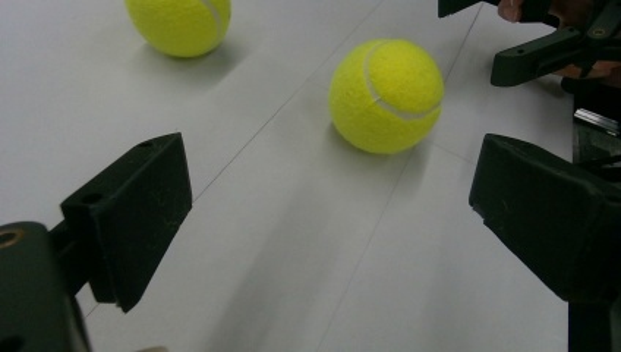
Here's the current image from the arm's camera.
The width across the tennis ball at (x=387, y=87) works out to 6.0 centimeters.
